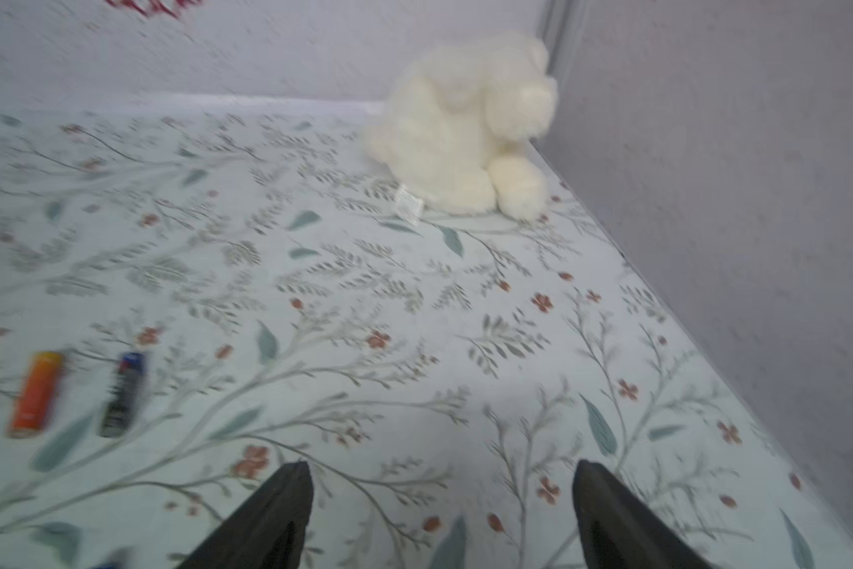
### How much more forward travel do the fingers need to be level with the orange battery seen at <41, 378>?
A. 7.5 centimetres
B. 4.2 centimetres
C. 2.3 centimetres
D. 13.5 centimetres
A

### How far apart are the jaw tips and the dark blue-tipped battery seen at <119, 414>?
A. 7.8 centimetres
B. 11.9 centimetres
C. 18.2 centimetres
C

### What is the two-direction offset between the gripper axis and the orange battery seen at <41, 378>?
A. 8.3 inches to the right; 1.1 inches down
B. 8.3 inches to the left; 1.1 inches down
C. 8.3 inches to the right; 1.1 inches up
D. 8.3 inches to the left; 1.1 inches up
B

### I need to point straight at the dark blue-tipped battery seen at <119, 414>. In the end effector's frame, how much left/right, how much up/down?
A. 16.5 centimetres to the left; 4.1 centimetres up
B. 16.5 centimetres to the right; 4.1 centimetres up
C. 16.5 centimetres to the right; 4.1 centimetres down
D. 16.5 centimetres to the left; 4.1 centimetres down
D

